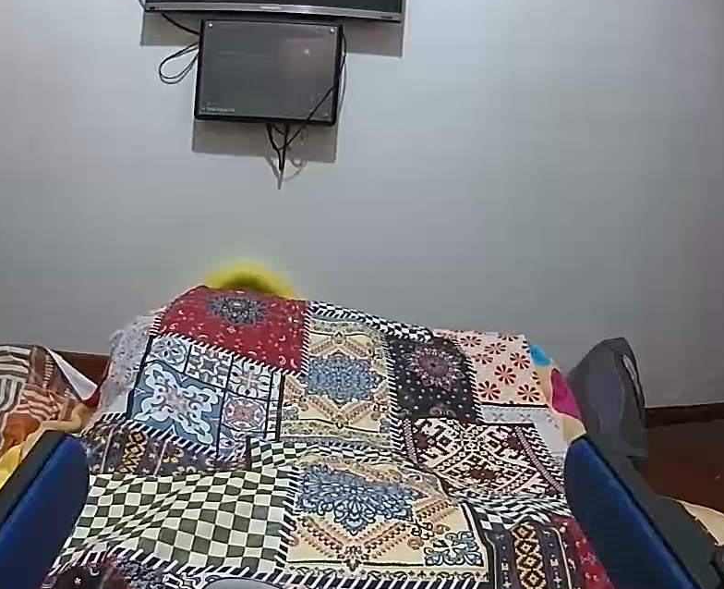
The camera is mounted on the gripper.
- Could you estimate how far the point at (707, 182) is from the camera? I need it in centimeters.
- Close to 174.8 cm.
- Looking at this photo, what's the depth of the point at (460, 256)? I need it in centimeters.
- 173.4 cm from the camera.
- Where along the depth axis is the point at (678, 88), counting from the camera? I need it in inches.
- Somewhere near 65.0 in.
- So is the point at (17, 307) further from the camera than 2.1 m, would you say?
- No.
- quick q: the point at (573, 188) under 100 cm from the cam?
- No.
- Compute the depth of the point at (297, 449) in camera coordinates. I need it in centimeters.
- Looks like 69.0 cm.
